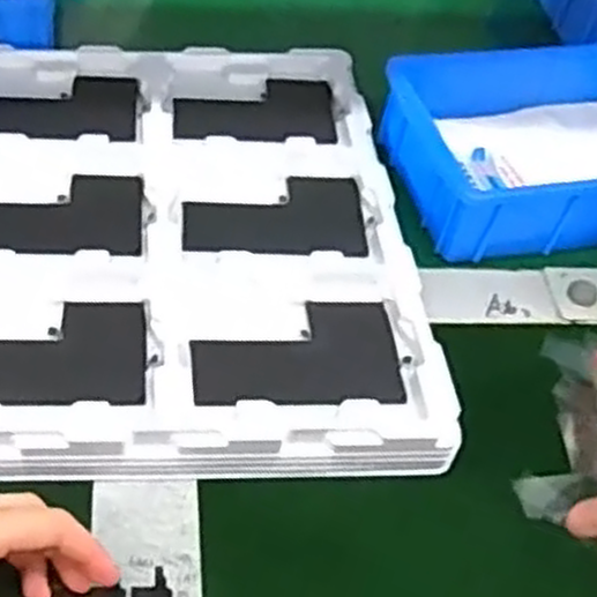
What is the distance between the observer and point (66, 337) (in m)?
0.442

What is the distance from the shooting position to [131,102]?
1.865ft

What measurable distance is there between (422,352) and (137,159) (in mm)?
205

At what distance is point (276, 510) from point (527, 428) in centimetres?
14.4

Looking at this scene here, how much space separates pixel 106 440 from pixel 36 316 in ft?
0.277

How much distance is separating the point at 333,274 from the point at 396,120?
0.140 metres

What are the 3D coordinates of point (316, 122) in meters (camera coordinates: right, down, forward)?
(0.010, -0.115, 0.584)

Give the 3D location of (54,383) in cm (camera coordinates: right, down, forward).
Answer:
(-12.0, 4.2, 42.4)

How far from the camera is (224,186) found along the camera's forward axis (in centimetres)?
52.9

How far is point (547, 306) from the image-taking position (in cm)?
54.0

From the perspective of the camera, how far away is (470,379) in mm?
493

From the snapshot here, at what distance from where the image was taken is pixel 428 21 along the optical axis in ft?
2.775

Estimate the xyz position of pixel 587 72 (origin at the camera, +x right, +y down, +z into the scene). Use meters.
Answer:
(0.190, -0.152, 0.627)

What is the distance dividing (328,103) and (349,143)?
0.152 feet

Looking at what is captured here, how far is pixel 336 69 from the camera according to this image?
0.616 meters

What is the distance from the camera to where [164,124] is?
55.5 cm

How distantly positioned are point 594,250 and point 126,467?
1.070 feet

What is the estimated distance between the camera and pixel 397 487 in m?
0.448
